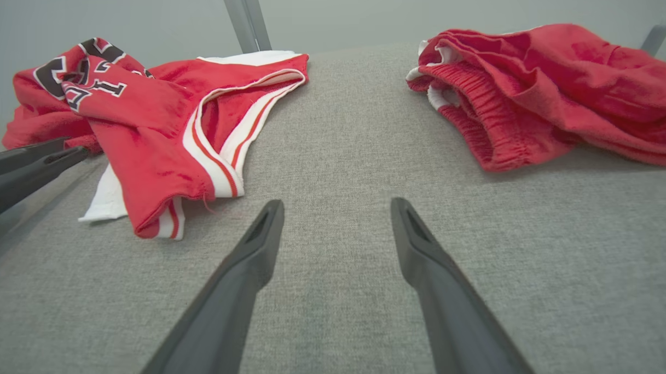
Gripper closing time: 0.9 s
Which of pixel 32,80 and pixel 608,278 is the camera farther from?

pixel 32,80

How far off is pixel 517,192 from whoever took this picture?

approximately 156 mm

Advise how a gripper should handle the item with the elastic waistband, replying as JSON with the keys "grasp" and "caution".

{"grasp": "pinch a raised fold of the gathered waistband", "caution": "lift slowly so the loose fabric does not snag or drag"}

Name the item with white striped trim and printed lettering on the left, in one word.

Jersey

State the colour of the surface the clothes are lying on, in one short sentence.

The surface is grey.

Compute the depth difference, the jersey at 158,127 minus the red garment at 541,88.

approximately 71 mm

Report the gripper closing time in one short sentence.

The gripper closing time is 0.9 s.

